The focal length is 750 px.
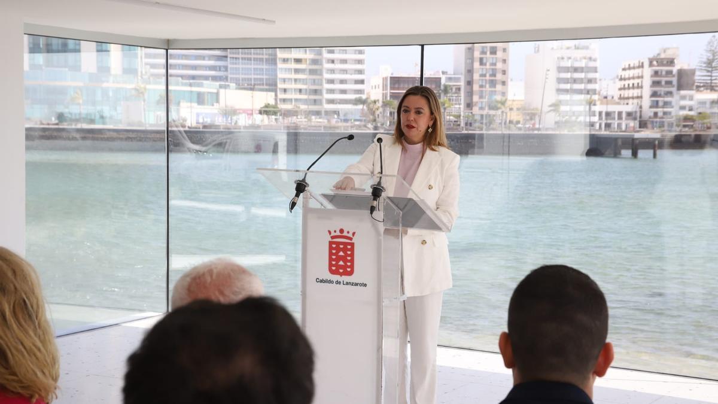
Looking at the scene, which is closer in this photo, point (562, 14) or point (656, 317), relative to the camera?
point (562, 14)

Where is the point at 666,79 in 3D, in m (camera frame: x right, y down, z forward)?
(2.32, -0.92, 5.70)

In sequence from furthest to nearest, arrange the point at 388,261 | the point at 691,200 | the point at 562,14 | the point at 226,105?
the point at 226,105
the point at 691,200
the point at 562,14
the point at 388,261

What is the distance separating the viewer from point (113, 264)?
6.62m

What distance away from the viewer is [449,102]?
20.0 feet

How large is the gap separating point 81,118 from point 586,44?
160 inches

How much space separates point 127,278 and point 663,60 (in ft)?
15.7

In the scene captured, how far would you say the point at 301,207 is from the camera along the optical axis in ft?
10.8

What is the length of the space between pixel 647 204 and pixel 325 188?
364 cm

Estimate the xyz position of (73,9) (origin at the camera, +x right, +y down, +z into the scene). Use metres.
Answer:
(-1.81, -1.22, 4.77)

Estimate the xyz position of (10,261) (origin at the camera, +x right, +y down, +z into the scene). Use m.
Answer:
(-0.83, 0.14, 1.79)

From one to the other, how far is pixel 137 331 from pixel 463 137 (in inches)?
121

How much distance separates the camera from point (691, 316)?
589 cm

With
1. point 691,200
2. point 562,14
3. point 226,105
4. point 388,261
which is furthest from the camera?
point 226,105

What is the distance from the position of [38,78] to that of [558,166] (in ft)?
13.6

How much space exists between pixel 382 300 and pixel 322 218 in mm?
427

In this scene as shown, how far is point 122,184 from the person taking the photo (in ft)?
22.1

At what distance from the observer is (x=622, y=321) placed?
6770 millimetres

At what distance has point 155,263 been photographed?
6852 millimetres

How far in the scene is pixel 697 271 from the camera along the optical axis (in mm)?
5590

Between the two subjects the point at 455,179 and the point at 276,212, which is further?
the point at 276,212

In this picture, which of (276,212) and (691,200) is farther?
(276,212)

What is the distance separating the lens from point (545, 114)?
5.84 metres
